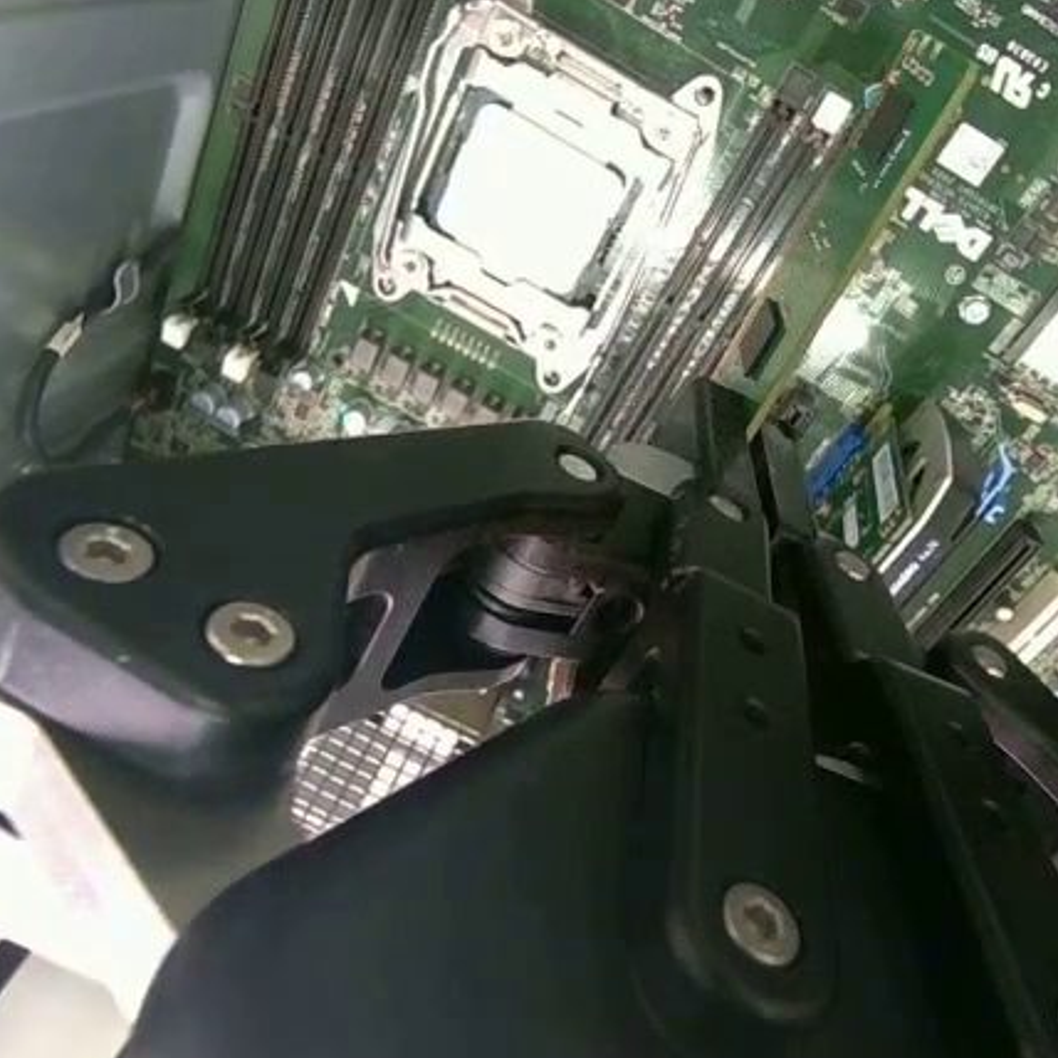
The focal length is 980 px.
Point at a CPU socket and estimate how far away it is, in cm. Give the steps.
Position in the image: (547, 176)
Endpoints: (413, 107), (667, 251)
Apparent size = √((667 − 413)² + (251 − 107)²) = 292 px
Real size ≈ 7.8 cm
Distance = focal length × real size ÷ apparent size = 980 × 7.8 ÷ 292 = 26.2 cm
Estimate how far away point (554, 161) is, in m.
0.260
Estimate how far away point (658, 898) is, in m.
0.064
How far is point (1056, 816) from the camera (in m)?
0.104
